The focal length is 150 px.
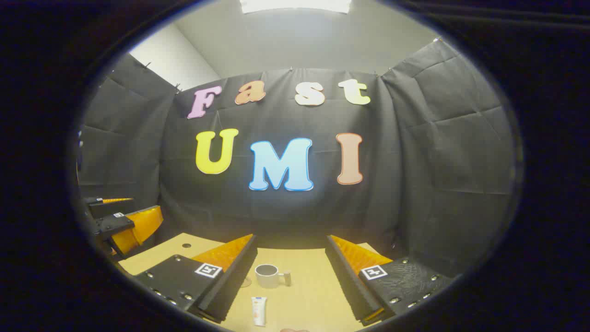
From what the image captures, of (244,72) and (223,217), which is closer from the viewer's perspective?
(223,217)

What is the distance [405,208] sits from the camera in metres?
0.59

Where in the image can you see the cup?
(269, 275)

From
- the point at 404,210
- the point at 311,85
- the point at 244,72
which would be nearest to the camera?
the point at 404,210

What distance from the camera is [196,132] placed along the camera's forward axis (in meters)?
0.66

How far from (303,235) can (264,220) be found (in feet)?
0.67

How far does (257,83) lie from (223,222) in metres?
0.92

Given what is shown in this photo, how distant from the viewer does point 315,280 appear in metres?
0.38

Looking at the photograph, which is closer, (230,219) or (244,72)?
(230,219)

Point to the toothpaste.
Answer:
(258,311)

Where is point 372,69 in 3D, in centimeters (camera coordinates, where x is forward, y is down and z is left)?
(99.7, -115.9, -77.7)

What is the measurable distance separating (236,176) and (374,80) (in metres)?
1.12

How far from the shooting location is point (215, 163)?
65.9 centimetres

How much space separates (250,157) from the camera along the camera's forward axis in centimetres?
67.9

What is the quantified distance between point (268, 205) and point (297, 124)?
1.533ft

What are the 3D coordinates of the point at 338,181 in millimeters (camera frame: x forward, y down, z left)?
(658, 61, -196)

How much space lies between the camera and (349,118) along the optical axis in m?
0.70

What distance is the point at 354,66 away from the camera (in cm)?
102.7

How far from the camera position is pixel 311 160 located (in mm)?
673
